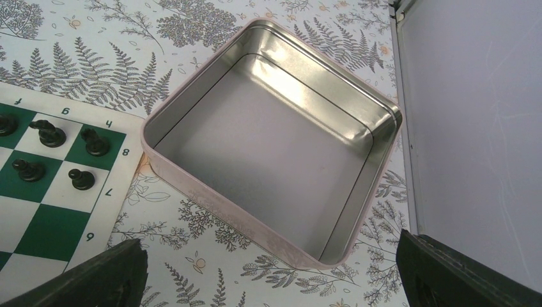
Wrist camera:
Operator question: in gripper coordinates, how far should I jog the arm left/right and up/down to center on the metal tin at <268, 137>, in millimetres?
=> left 12, down 35
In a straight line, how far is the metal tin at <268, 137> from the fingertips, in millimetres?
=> 201
